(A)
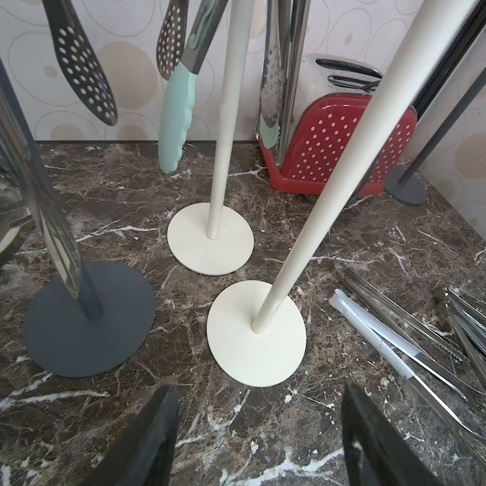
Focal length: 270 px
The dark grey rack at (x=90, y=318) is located 0.305 meters from the end effector's fingertips.
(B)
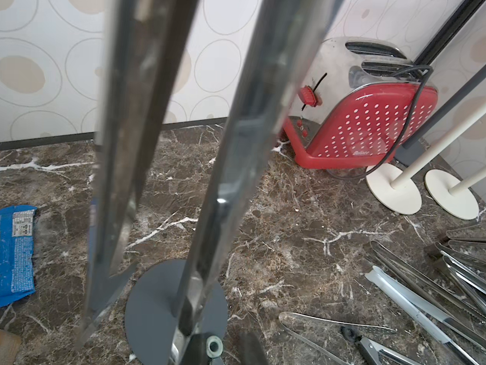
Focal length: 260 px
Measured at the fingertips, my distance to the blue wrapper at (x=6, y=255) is 0.367 meters.
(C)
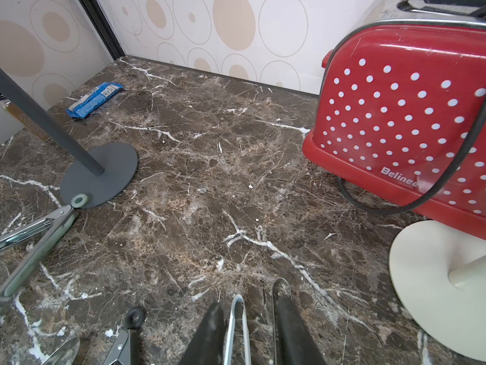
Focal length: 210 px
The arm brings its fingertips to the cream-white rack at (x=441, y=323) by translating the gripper 0.200 meters right, 0.130 meters down and 0.080 meters forward.
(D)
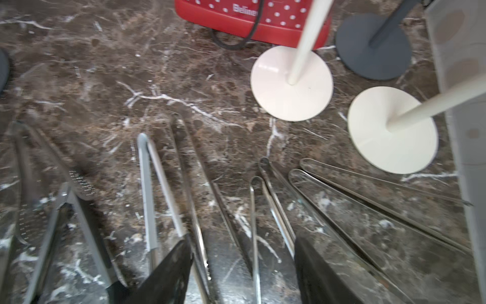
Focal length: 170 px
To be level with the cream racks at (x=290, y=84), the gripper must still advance 0.243 meters.
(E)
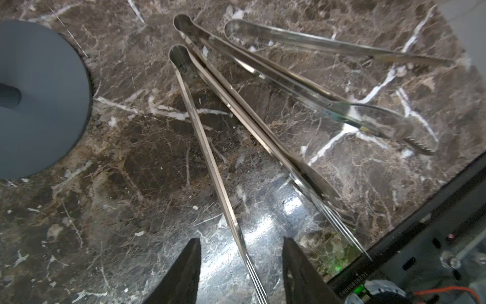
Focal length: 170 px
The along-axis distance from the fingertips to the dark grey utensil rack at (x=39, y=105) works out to 0.099 meters.
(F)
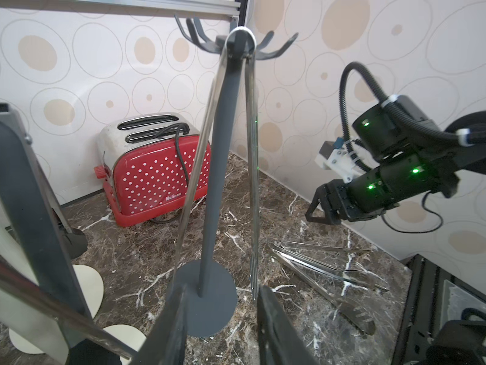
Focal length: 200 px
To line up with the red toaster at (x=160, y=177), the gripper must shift left.
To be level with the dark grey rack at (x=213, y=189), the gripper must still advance 0.146 meters.
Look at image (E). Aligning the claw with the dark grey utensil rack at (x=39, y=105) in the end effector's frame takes 0.190 meters left and 0.052 meters up.
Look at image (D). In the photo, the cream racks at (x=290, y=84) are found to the right of the gripper.
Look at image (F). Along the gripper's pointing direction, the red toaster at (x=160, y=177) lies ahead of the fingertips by 0.365 meters.
